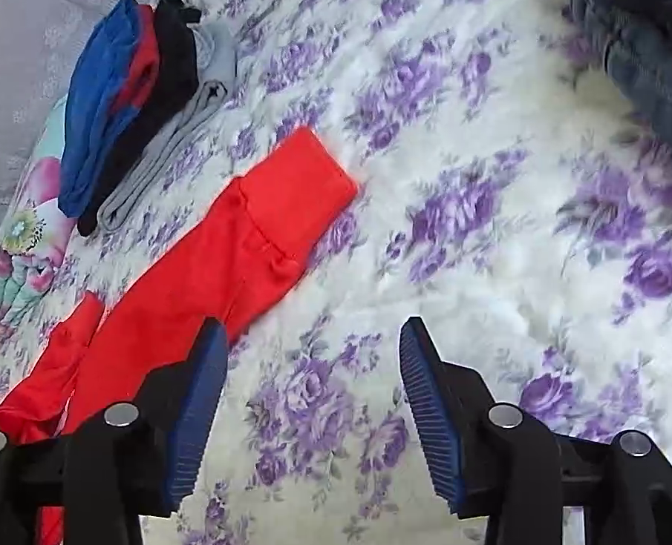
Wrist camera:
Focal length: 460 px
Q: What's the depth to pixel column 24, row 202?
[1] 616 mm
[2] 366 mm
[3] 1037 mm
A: [1]
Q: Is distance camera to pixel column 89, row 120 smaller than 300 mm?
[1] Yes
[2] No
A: [2]
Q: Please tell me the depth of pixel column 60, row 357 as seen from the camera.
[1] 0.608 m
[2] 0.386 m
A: [2]
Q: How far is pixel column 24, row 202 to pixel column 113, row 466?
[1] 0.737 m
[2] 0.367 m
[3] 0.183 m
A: [1]
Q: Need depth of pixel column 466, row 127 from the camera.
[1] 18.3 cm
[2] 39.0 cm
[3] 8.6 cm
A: [1]
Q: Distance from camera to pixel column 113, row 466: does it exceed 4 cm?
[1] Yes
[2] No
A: [1]
